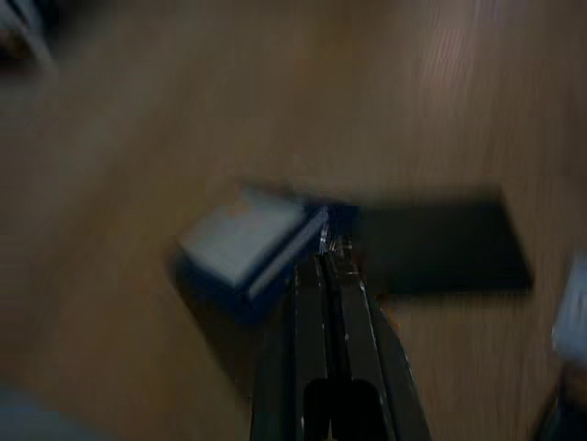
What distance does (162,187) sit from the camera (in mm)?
271

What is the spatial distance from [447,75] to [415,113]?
48 millimetres

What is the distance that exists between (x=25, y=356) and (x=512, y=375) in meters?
0.270

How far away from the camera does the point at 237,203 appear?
24.3 cm

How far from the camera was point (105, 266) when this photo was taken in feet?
0.793

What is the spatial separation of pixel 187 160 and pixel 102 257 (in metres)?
0.092

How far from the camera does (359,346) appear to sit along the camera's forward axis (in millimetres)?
70

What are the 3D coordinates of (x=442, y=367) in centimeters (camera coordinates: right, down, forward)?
(7.7, 7.6, 19.3)

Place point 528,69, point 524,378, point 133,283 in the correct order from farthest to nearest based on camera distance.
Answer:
point 528,69, point 133,283, point 524,378

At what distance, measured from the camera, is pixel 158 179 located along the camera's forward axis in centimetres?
27.5

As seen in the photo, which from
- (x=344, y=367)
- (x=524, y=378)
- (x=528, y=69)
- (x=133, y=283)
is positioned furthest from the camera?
(x=528, y=69)

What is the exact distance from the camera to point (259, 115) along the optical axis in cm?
30.0

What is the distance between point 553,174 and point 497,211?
49 mm

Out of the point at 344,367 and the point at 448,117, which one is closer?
the point at 344,367

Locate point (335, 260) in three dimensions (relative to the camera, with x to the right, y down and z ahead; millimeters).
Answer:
(11, 10, 100)

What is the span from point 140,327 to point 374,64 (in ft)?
0.882

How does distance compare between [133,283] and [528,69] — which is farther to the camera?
[528,69]

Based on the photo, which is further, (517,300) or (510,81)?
(510,81)

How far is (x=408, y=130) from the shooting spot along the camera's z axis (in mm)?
273

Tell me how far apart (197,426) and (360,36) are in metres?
0.330

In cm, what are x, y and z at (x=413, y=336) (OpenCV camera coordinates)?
(6.4, 6.2, 20.2)

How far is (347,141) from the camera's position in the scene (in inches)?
10.83

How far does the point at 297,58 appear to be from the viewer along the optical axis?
0.332m
